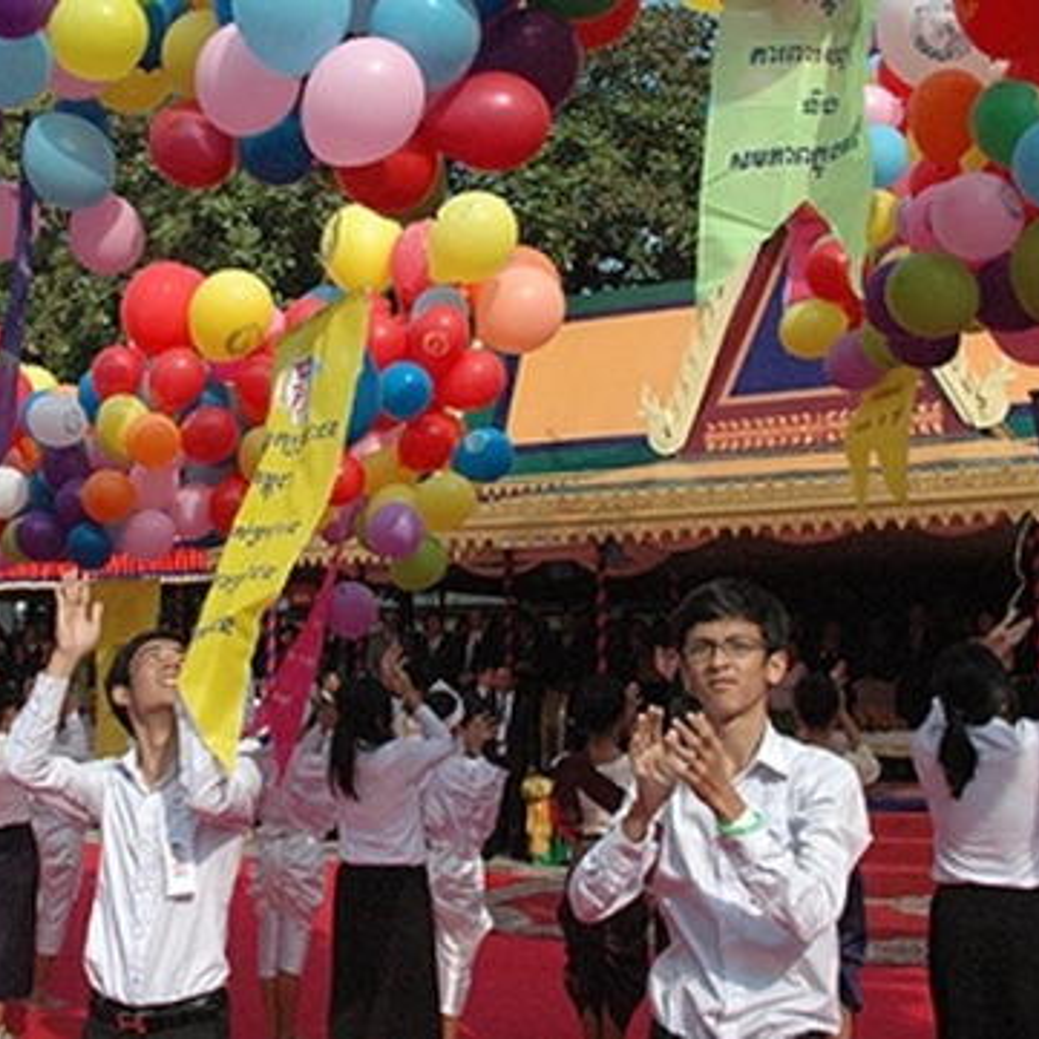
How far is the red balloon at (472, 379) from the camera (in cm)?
609.4
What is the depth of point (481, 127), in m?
4.258
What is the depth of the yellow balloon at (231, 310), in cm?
566.0
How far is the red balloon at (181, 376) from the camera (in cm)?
602.3
